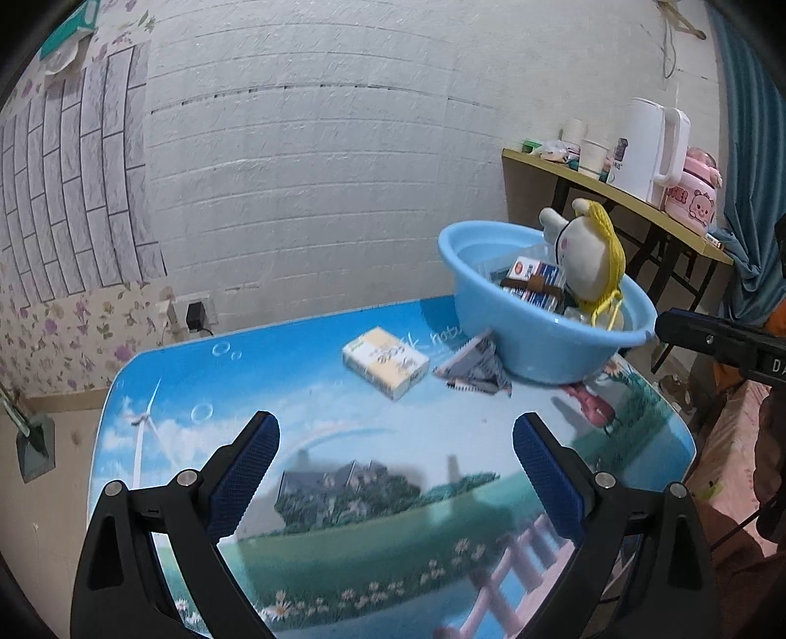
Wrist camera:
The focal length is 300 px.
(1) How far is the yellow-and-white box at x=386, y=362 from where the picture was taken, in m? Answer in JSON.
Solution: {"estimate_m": 0.25}
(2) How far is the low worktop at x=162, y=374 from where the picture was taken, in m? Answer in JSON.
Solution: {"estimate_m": 0.23}
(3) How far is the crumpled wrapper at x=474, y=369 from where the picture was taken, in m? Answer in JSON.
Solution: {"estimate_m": 0.25}
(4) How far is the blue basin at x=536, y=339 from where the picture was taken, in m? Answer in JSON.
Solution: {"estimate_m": 0.22}
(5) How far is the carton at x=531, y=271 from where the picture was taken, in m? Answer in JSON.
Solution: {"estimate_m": 0.25}
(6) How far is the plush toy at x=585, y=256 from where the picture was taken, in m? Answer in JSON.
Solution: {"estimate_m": 0.21}
